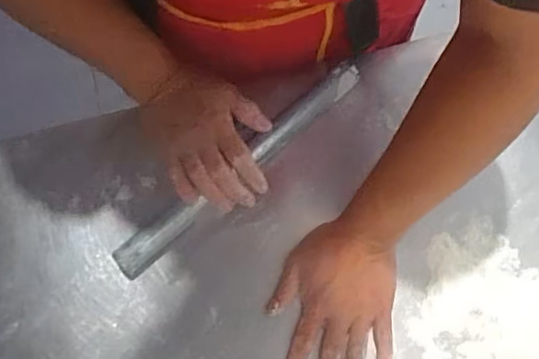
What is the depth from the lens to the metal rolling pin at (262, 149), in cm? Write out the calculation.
Edge pixels: (120, 269), (360, 69)
Physical span across the line of sight ≈ 30.3 cm
Span in the image = √((360 − 120)² + (269 − 69)²) = 312 px
Focal length ≈ 520 px
Distance = focal length × physical span / span in the image = 520 × 30.3 / 312 = 50.5 cm
